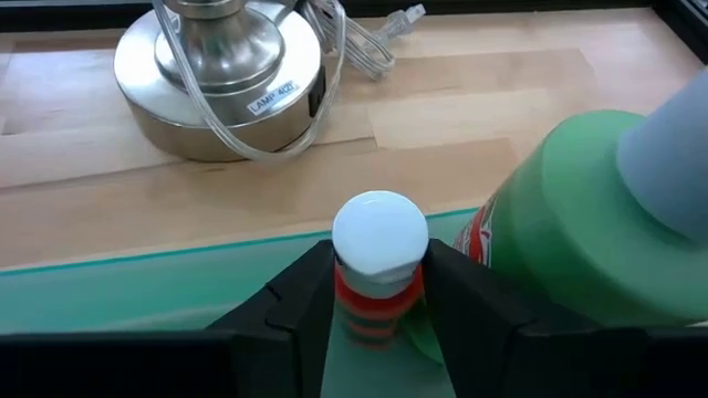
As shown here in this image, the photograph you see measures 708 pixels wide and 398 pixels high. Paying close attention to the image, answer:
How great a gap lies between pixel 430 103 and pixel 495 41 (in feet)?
0.34

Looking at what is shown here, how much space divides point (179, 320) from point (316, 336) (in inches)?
5.32

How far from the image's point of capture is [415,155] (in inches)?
9.65

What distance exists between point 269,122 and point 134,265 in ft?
0.35

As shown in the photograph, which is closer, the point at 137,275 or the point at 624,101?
the point at 137,275

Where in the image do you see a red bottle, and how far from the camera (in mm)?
(379,290), 102 mm

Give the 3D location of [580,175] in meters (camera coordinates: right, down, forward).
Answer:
(0.046, -0.004, 0.071)

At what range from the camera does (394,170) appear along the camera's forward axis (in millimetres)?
237

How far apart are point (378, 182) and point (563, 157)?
0.16 m

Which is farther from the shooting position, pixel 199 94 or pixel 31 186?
pixel 31 186

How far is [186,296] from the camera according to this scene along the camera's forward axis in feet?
0.61

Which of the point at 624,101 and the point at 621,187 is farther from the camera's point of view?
the point at 624,101

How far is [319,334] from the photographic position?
3.10 inches

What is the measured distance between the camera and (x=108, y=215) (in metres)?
0.20

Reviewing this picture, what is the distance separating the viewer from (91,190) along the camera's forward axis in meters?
0.21

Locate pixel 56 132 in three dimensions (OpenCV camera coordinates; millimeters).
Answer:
(-187, -41, 225)

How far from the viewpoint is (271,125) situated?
21.3 cm

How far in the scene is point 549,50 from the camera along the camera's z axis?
316mm
